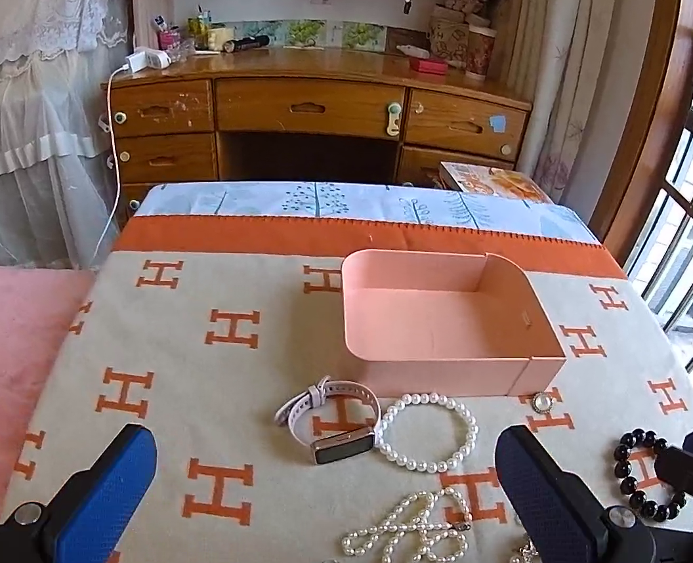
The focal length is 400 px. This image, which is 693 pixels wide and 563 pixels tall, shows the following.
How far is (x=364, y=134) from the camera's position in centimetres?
103.5

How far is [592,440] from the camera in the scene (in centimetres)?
28.0

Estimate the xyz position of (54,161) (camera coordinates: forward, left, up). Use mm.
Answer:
(920, 842, 376)

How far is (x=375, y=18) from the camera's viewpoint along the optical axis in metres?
1.262

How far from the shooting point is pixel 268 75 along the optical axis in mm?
926

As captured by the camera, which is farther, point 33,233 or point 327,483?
point 33,233

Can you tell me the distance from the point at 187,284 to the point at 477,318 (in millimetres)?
290

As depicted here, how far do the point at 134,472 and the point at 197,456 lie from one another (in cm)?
18.5

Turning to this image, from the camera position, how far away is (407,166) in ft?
3.562

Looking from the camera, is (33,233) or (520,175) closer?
(520,175)

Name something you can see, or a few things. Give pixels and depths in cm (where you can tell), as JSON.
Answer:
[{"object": "pink tray", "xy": [455, 359]}, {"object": "pink-strapped watch", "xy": [323, 417], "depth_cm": 28.7}, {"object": "black bead bracelet", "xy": [645, 476]}, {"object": "wooden desk", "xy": [316, 111], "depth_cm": 99.3}, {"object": "H-patterned blanket", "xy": [206, 394], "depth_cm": 29.1}, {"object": "pearl necklace", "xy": [415, 533]}]

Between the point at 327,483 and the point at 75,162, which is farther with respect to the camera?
the point at 75,162

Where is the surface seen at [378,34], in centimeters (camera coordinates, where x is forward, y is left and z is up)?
(130.1, -13.3, 92.4)

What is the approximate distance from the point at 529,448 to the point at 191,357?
28.7cm

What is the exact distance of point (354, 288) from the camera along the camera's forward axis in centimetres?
39.3

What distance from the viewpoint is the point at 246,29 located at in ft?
4.174

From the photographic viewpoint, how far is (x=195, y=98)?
0.948 metres

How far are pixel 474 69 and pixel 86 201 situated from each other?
1265mm
